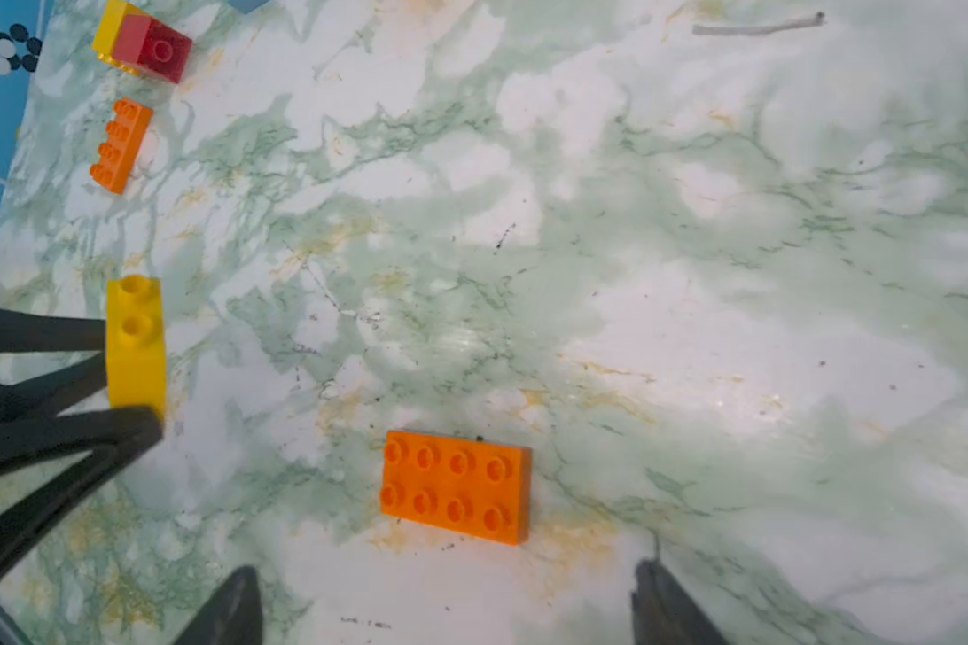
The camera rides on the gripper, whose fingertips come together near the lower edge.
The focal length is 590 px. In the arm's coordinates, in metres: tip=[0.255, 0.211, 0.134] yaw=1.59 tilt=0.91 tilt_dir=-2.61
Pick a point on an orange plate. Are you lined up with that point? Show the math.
Orange plate: pixel (456, 487)
Going straight down, the gripper lands at: (649, 528)
Error right in the picture ≈ -0.068 m
Error up in the picture ≈ 0.010 m
Picture right, in the arm's axes = (cos(yaw), sin(yaw)) = (cos(1.59), sin(1.59)) = (-0.019, 1.000)
Picture up, in the arm's axes = (-sin(yaw), cos(yaw)) = (-1.000, -0.019)
Move = error right · picture right + error up · picture up = -0.068 · (-0.019, 1.000) + 0.010 · (-1.000, -0.019) = (-0.009, -0.068) m
Target = tip + move = (0.255, 0.211) + (-0.009, -0.068) = (0.246, 0.143) m
Length of the move = √((-0.009)² + (-0.068)²) = 0.069 m
Lined up (within 0.02 m)? 0.069 ≥ 0.02, so no
